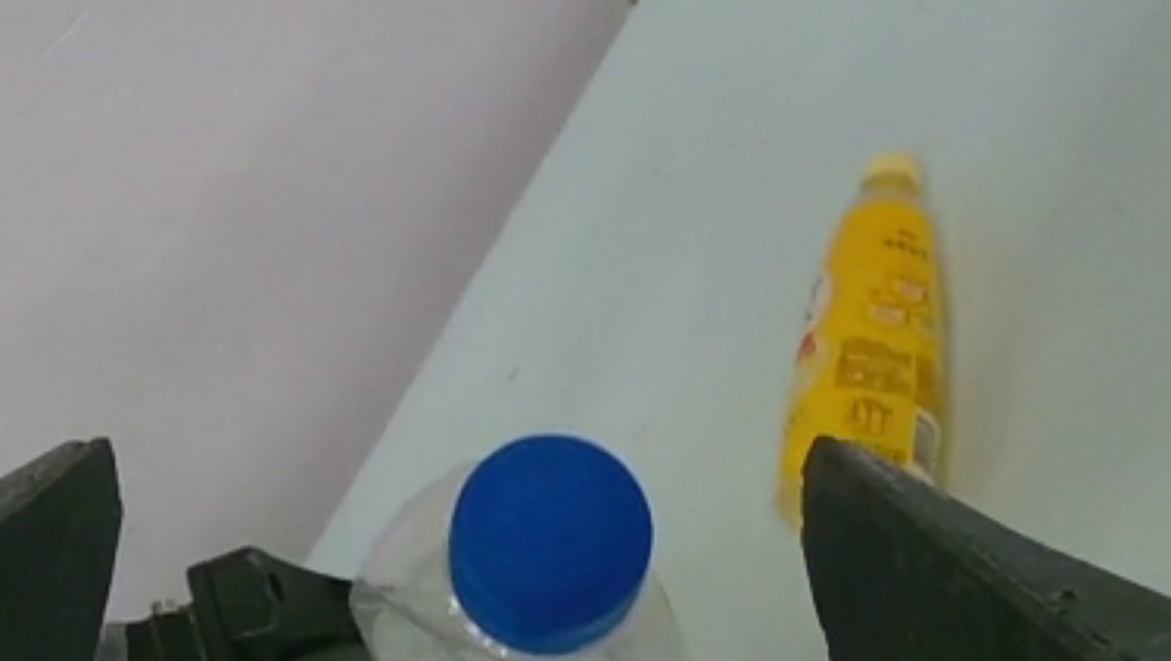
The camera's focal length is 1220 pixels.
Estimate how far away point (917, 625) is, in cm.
11.1
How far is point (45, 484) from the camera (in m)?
0.127
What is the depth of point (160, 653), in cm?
27.3
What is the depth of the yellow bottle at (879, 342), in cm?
54.0
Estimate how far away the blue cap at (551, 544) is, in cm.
17.6
